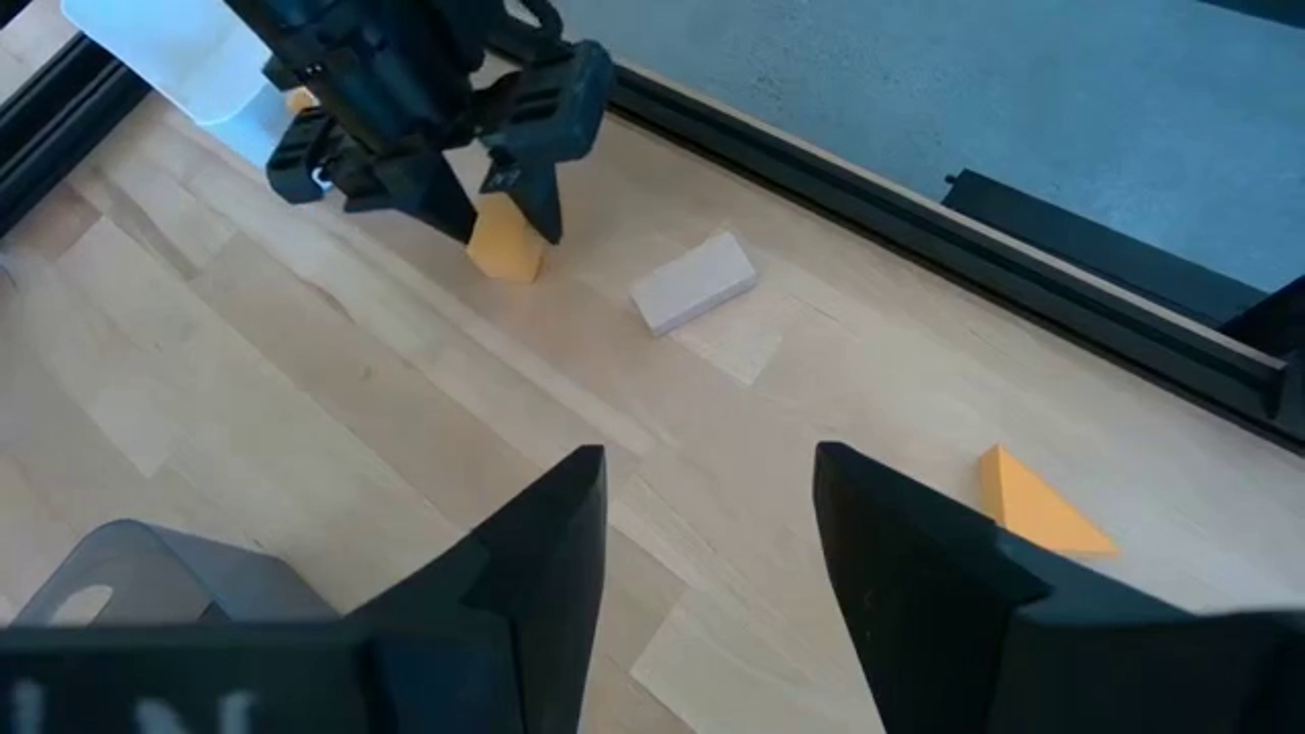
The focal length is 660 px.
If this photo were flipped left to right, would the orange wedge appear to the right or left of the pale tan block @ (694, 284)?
left
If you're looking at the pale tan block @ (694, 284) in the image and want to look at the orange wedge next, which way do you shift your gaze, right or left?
right
